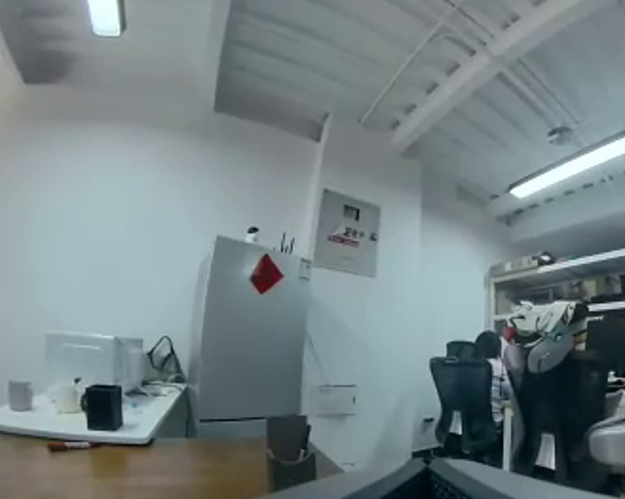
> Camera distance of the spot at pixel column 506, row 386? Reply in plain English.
I'd estimate 1.45m.
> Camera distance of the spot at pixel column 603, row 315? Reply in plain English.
I'd estimate 1.50m.
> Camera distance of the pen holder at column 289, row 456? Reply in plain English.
I'd estimate 0.46m.
